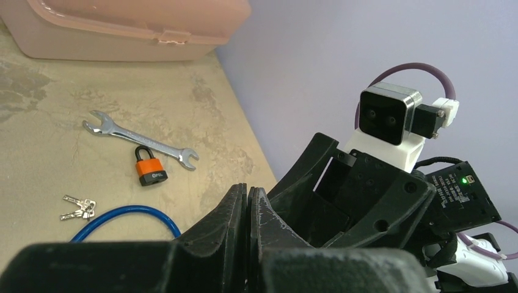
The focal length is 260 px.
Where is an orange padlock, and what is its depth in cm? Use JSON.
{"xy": [149, 169], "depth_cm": 45.0}
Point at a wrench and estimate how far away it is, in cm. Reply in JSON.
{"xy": [109, 128], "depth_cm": 43.7}
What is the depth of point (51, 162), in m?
0.358
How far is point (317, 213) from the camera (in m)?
0.211
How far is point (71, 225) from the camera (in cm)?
34.7
